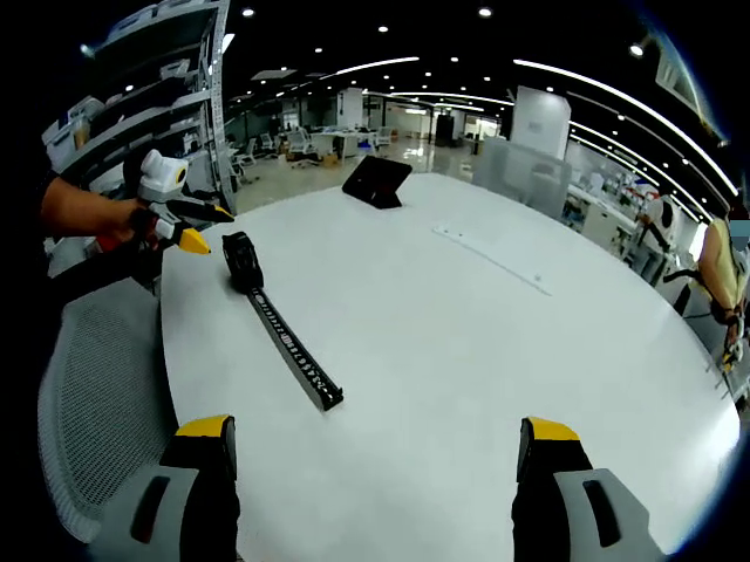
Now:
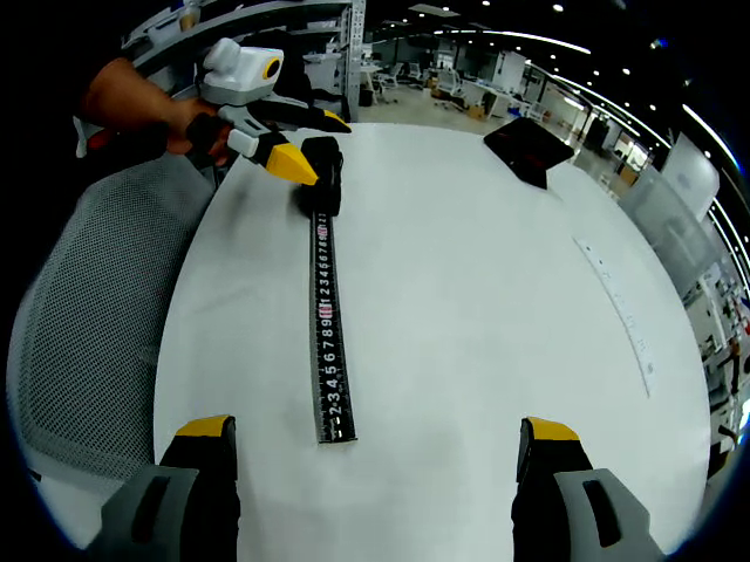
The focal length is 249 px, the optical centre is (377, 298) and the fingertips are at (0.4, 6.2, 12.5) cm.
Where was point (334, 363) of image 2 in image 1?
[322, 381]
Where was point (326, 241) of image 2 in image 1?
[265, 303]
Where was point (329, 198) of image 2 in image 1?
[255, 276]
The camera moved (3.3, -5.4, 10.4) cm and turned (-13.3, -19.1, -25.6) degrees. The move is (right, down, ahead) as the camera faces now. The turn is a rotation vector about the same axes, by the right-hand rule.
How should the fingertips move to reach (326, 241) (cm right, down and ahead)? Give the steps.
Same point in image 1: (265, 303)
Lens distortion: too large to triangulate
Depth ≈ 24.5 cm
Right of the camera ≈ -5.2 cm
Down from the camera ≈ -5.8 cm
Offset = (right, down, depth) − fingertips = (-5.2, -5.8, 24.5) − (0.4, 6.2, 12.5) = (-5.6, -12.0, 12.0) cm
Between the fingers? no
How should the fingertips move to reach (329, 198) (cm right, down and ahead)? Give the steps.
Same point in image 1: (255, 276)
Lens distortion: too large to triangulate
Depth ≈ 26.0 cm
Right of the camera ≈ -5.3 cm
Down from the camera ≈ -11.3 cm
Offset = (right, down, depth) − fingertips = (-5.3, -11.3, 26.0) − (0.4, 6.2, 12.5) = (-5.7, -17.5, 13.5) cm
Between the fingers? no
